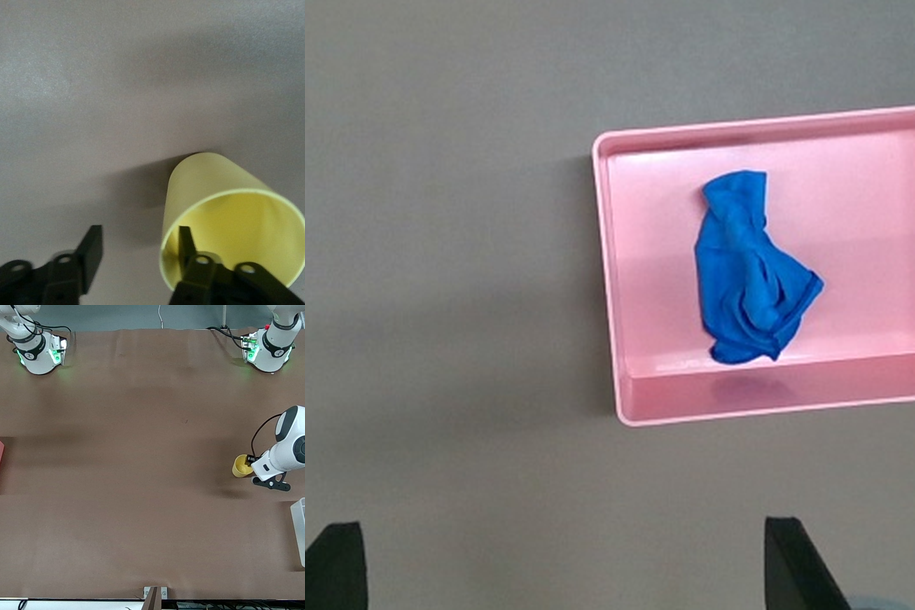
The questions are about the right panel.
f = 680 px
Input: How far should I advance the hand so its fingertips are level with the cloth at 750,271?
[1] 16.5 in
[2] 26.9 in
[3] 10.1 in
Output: [1] 16.5 in
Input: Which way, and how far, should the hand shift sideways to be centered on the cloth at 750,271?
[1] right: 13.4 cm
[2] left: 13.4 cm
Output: [1] right: 13.4 cm
